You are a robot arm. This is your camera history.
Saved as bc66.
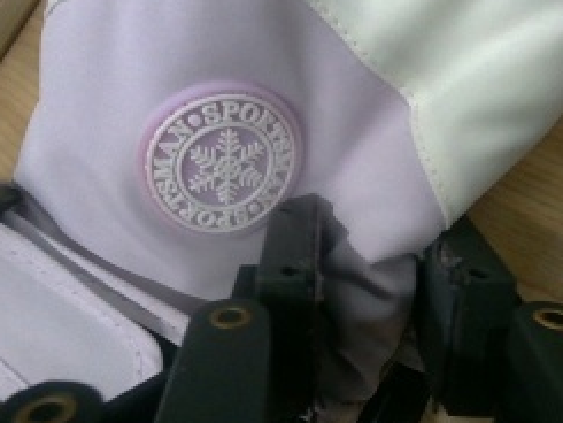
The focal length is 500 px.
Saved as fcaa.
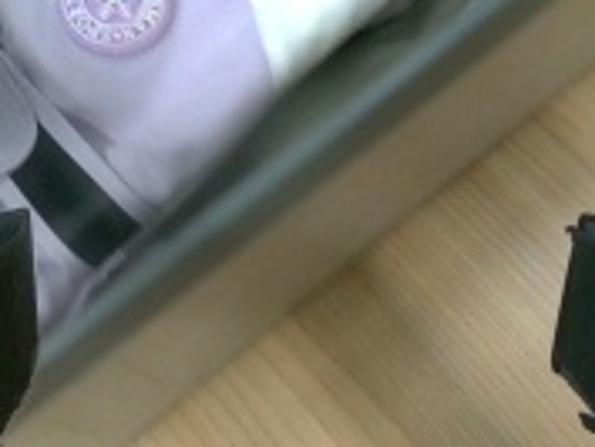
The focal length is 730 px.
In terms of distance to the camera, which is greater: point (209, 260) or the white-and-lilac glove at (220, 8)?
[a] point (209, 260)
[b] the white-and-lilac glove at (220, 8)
[b]
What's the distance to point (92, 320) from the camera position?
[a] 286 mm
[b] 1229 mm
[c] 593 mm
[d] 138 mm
[d]
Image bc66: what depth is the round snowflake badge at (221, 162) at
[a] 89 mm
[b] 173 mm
[a]
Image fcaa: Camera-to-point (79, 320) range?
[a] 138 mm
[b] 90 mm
[a]
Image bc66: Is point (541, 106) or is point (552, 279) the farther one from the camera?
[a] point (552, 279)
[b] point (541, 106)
[a]
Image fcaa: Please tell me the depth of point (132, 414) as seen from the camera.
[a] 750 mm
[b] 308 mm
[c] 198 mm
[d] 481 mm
[c]
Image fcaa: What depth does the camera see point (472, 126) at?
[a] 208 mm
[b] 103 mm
[a]
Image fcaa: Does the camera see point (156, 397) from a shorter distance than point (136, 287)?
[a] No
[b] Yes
[a]
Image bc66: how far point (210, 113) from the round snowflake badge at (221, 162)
9 mm
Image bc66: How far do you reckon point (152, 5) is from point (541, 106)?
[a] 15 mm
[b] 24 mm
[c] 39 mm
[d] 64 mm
[d]
